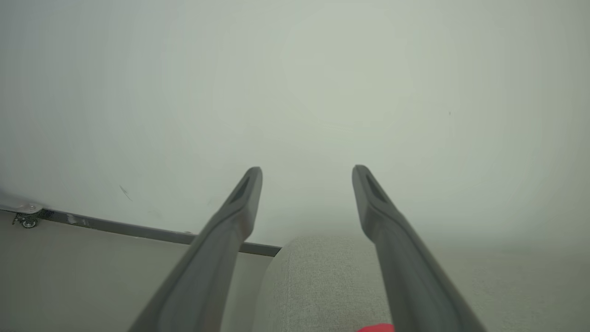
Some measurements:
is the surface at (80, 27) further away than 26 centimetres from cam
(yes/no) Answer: yes
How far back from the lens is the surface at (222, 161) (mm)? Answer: Roughly 663 millimetres.
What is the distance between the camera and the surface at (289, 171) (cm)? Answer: Roughly 67.1 centimetres from the viewpoint.
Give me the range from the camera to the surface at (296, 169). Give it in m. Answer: The depth is 0.667 metres.
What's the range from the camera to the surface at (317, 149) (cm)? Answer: I'd estimate 63.5 centimetres.
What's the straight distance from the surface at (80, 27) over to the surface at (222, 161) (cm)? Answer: It's about 45.8 centimetres.
